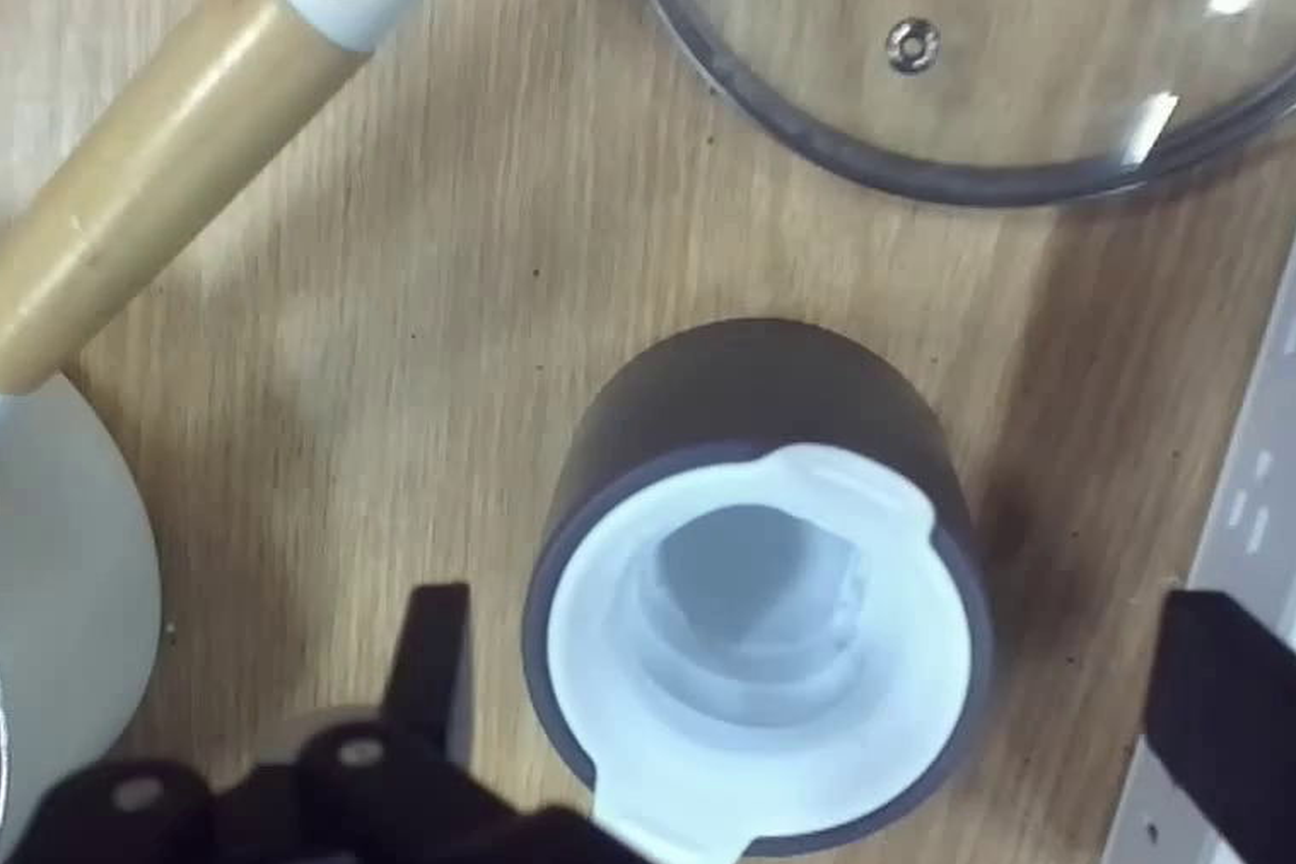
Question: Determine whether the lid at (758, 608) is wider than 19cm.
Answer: No

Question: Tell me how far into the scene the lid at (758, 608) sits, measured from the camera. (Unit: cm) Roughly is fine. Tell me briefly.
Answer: The lid at (758, 608) lies at roughly 29cm from the camera.

